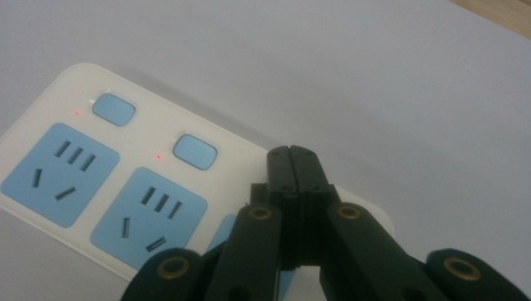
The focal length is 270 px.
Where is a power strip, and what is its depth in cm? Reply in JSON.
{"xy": [128, 177], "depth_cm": 11.2}
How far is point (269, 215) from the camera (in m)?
0.07
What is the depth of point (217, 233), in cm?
10.7
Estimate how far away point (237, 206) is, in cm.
11.1
